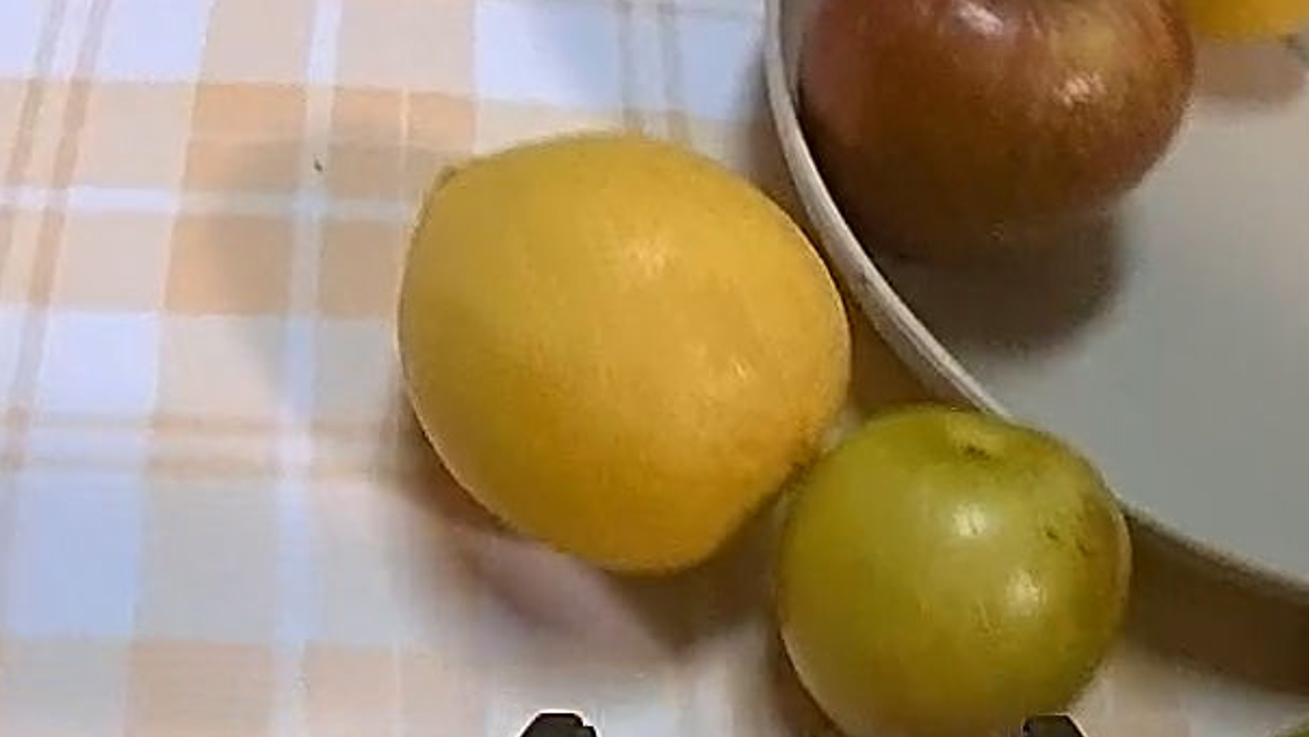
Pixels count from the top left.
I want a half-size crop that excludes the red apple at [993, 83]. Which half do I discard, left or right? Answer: right
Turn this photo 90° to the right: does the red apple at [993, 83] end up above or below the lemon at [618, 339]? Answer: below
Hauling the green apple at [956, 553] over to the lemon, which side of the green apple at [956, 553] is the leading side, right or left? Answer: left
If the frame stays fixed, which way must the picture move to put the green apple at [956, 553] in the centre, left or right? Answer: left
